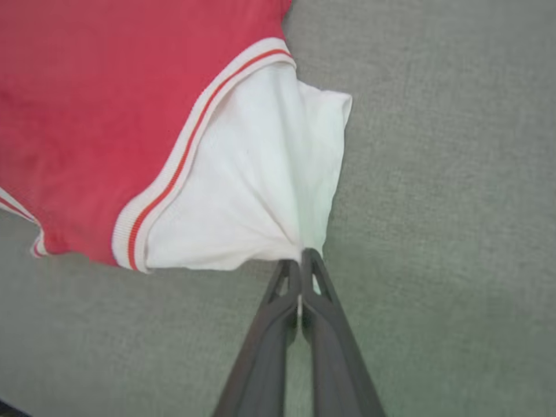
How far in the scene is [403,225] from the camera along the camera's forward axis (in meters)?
0.16

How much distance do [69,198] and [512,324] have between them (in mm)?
256

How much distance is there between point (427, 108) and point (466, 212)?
0.07 m

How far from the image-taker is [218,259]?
5.49 inches

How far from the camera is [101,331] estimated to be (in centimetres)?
17.2

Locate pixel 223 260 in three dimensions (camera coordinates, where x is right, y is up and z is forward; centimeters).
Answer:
(-2.6, -2.5, 13.9)

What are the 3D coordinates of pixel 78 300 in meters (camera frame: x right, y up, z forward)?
(-0.121, -0.056, 0.177)

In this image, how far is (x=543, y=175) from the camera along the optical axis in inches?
6.44

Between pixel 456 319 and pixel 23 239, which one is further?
pixel 23 239

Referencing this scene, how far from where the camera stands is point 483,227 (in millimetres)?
158

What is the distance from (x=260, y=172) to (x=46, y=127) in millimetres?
148

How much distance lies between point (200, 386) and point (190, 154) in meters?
0.13

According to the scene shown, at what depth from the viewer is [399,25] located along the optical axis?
199 mm

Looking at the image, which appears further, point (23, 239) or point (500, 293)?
point (23, 239)

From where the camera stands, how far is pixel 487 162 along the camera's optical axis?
0.547 feet

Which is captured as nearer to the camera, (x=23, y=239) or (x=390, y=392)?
(x=390, y=392)

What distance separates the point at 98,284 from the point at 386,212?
0.581 feet

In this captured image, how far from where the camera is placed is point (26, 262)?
18.5 cm

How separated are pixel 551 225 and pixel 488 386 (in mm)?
98

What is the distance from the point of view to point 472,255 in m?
0.15

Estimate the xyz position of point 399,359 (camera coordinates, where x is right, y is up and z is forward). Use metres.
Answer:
(0.065, -0.081, 0.149)
